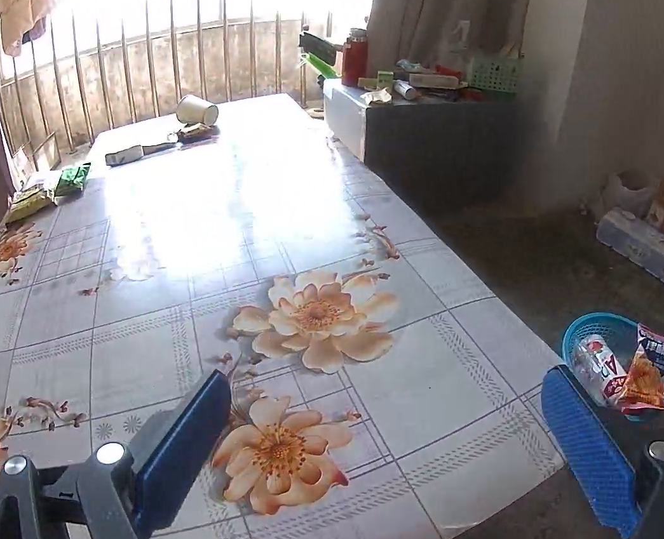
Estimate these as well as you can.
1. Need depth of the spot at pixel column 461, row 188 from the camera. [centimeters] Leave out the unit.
124.3
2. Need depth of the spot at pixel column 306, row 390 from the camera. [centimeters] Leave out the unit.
26.0
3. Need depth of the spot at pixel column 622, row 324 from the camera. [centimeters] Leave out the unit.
61.6
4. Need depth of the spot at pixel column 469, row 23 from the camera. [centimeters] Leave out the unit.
101.2
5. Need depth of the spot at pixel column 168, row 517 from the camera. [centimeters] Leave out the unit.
6.8
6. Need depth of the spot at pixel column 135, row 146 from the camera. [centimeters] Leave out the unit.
61.5
